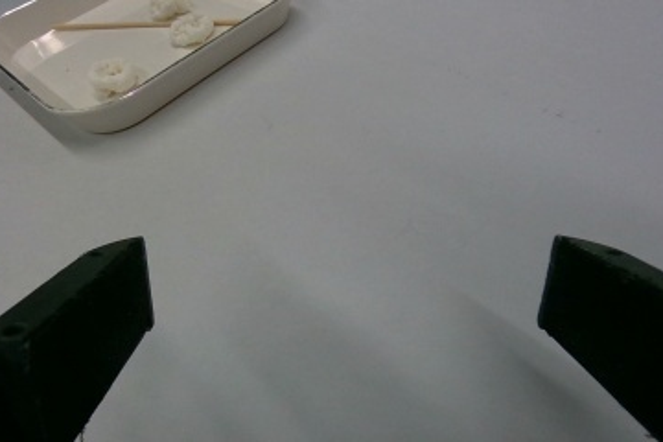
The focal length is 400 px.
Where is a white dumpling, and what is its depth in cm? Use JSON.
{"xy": [192, 28], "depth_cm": 21.8}
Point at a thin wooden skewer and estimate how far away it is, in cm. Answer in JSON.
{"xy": [83, 24], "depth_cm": 25.8}
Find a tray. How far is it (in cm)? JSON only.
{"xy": [43, 56], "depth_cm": 24.2}
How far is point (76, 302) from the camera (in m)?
0.064
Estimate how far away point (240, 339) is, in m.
0.118
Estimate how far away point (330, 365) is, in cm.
11.0
